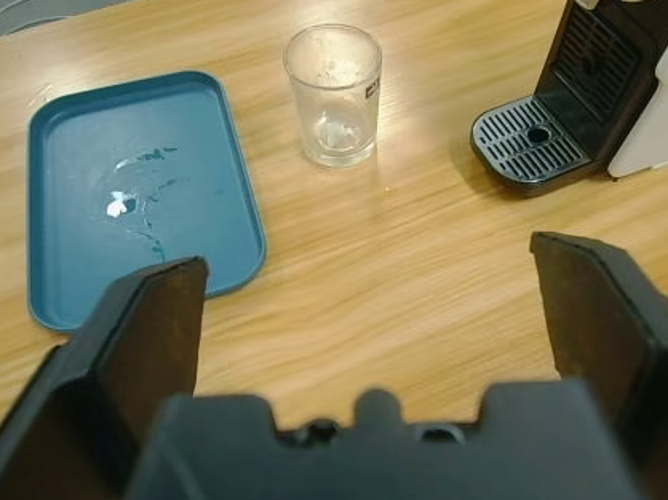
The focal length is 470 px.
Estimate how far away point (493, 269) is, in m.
0.361
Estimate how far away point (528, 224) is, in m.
0.379
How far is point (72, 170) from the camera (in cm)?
40.1
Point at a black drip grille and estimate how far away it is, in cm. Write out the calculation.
Position in the image: (596, 63)
Opposite edges: (567, 87), (615, 33)
Span in pixels = √((615 − 567)² + (87 − 33)²) = 72 px
Actual span ≈ 5.5 cm
Depth = focal length × actual span / span in pixels = 470 × 5.5 / 72 = 35.9 cm
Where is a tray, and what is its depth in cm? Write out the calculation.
Position in the image: (138, 182)
Opposite edges: (28, 223), (245, 169)
Span in pixels = √((245 − 28)² + (223 − 169)²) = 224 px
Actual span ≈ 17.3 cm
Depth = focal length × actual span / span in pixels = 470 × 17.3 / 224 = 36.3 cm
